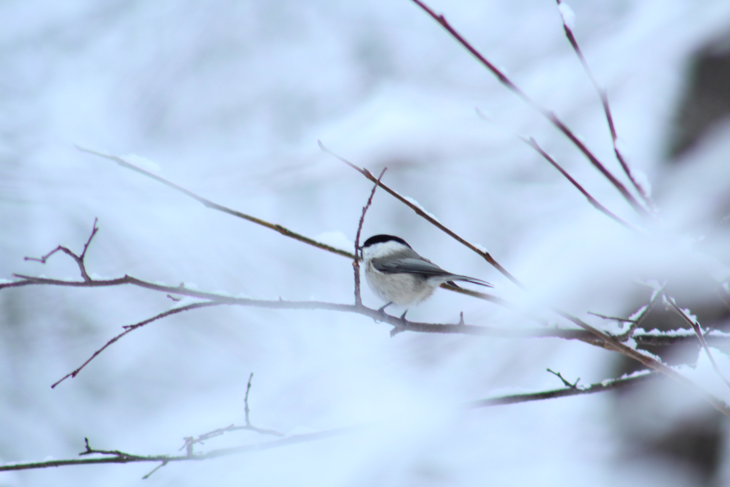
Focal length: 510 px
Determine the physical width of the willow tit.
5.8 cm
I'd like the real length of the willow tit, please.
11.2 cm
